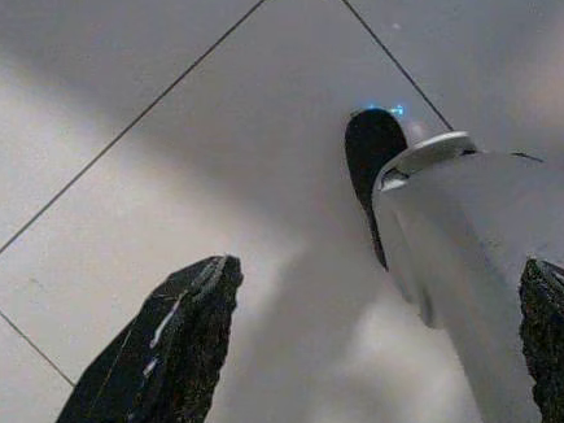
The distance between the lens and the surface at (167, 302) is 3.6 inches.
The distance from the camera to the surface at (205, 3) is 22.8 inches.
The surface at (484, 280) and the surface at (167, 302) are 3.4 inches apart.
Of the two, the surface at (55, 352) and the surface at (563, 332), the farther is the surface at (55, 352).
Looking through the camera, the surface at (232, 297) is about 4.6 inches away.
